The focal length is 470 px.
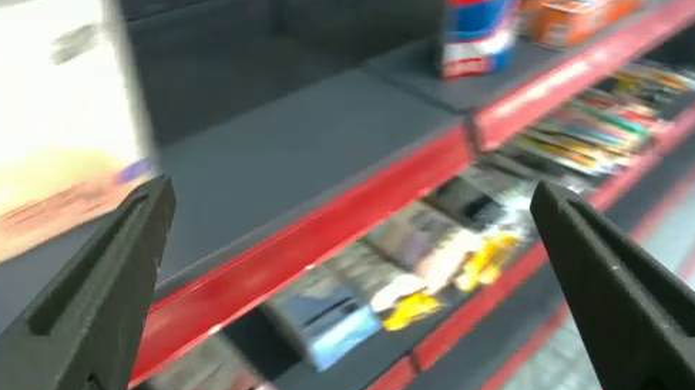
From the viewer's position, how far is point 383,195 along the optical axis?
393mm

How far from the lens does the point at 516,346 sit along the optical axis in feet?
3.823

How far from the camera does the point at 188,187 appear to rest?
365 millimetres

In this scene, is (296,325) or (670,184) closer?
(296,325)

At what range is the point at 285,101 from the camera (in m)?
0.470

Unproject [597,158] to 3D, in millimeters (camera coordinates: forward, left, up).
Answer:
(1076, -554, 79)

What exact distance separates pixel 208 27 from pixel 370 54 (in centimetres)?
19.9

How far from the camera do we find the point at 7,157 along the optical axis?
0.277 meters

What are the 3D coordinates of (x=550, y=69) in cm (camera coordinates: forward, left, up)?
(51.9, -21.6, 13.4)

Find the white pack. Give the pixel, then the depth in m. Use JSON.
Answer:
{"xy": [2, 108], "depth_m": 0.261}

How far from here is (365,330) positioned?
0.726 meters

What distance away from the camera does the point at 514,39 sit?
0.574 metres

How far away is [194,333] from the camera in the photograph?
1.004 ft

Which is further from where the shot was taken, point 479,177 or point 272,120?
point 479,177

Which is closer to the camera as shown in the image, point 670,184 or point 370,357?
point 370,357

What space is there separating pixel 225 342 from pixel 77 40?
518 millimetres

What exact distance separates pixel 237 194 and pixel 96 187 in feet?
0.326

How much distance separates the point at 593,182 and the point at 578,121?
22.1cm
